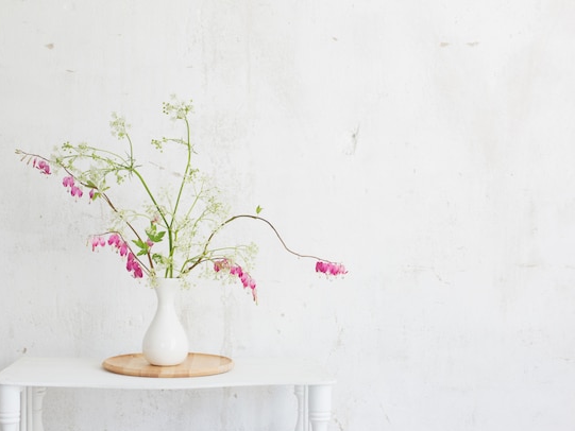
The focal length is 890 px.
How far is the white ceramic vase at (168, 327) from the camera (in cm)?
226.8
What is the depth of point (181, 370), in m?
2.232
